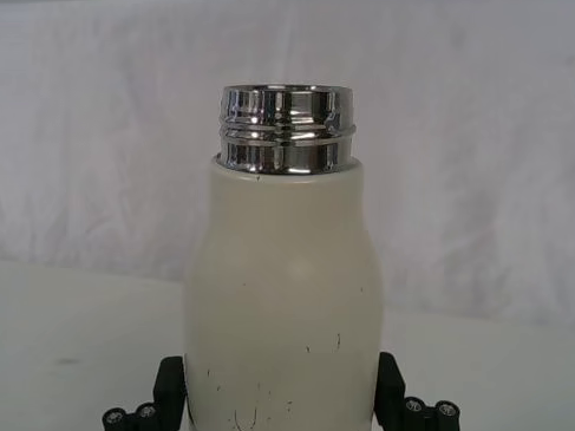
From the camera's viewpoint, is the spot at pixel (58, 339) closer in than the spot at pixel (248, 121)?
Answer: No.
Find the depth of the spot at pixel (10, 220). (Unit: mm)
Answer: 613 mm.
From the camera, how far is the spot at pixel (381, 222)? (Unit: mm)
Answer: 514 mm.
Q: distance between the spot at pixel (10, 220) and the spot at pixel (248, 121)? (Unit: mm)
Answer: 612 mm.
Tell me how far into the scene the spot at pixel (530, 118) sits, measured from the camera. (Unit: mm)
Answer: 462 mm.
